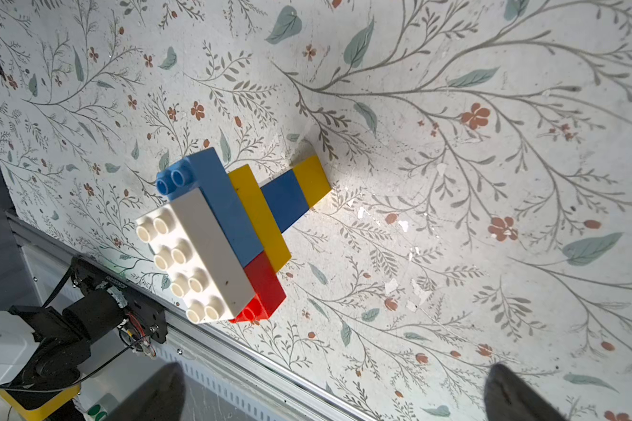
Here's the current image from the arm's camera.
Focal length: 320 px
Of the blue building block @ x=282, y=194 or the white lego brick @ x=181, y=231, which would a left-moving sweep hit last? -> the white lego brick
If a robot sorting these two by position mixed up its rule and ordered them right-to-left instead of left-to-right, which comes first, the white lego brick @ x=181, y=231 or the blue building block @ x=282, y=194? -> the blue building block
